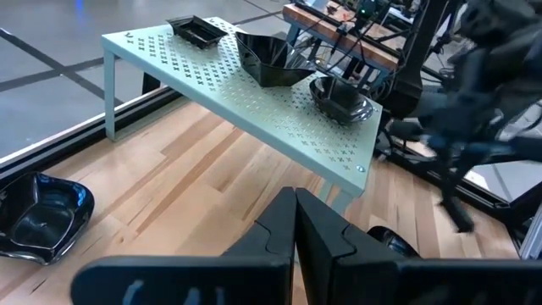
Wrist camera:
Q1. Judging by the image, how wide do you think the glossy black square dish near (266,47) is? (Unit: centimeters)
A1. Close to 10.0 cm.

Q2. depth from camera for the glossy black wavy-edged plate near (46,202)
(Unit: centimeters)
A2. Estimated at 28.4 cm.

Q3. The glossy black square dish near (266,47) is how far from the camera? (Unit: centimeters)
A3. Roughly 37.6 cm from the viewpoint.

Q4. Tell me the distance between the glossy black square dish near (266,47) and the glossy black wavy-edged plate near (46,202). (Unit: centimeters)
A4. 31.6 cm

